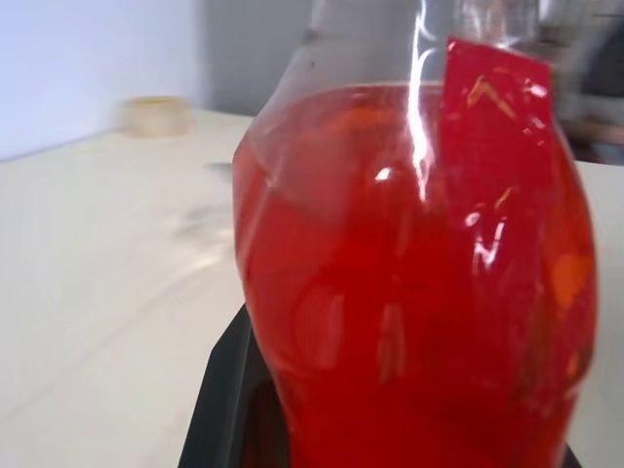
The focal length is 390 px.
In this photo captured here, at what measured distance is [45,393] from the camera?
0.216 metres

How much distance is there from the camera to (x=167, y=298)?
0.287 meters

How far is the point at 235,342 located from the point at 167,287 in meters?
0.253

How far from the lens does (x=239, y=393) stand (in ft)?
0.205

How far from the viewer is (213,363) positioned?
0.065 m

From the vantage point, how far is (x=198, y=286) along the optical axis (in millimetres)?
300

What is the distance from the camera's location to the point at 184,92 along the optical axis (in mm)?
789

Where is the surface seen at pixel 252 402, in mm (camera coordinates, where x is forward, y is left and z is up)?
(63, 10, -27)

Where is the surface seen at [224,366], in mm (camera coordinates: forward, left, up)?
(65, 15, -22)

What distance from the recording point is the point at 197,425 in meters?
0.058

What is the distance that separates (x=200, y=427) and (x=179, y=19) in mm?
867

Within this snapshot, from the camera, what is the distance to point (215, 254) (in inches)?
13.25

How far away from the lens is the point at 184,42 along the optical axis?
76.9 centimetres

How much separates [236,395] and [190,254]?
290 mm

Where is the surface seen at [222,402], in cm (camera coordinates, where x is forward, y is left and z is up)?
(6.1, 1.4, -2.7)
